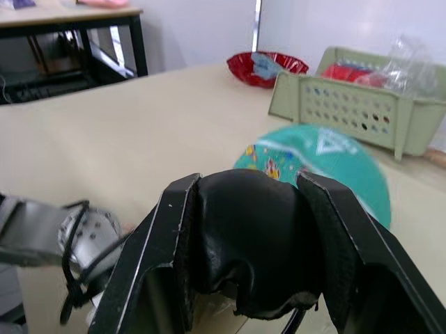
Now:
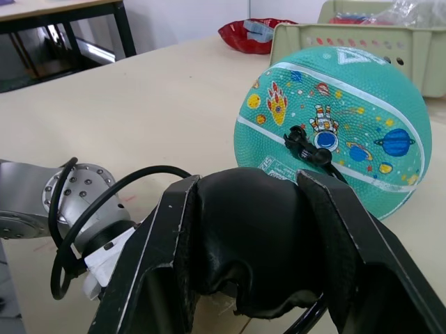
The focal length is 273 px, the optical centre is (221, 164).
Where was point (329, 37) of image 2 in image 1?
[326, 90]
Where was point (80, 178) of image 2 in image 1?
[91, 221]
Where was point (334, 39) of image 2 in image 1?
[330, 92]
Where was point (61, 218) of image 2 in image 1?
[72, 256]
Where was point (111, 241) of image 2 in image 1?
hidden
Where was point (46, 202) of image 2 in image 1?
[61, 241]
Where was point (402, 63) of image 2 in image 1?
[388, 121]
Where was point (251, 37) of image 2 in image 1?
[257, 70]
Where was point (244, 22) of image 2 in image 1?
[251, 54]
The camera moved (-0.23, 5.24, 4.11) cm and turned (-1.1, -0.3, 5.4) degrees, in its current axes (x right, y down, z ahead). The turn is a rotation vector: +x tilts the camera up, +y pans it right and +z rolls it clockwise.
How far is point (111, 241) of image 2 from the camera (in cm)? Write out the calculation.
Same point in image 1: hidden, so can't triangulate
Depth by eye ≈ 18.7 cm
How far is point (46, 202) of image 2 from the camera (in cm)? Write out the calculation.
Same point in image 1: (61, 241)
Lens distortion: small
Corrected for the turn = (61, 241) rotated by (1.1, 0.3, -5.4) degrees = (71, 250)
Parallax in y = 250 - 202 = 48 px
Pixels from centre = 250 - 164 = 86 px
Depth = (focal length · move down - pixels from centre · move ahead) / parallax = (273 · 5.24 - 86 · 4.11) / 48 = (1430.52 - 353.46) / 48 = 1077.06 / 48 = 22.4 cm
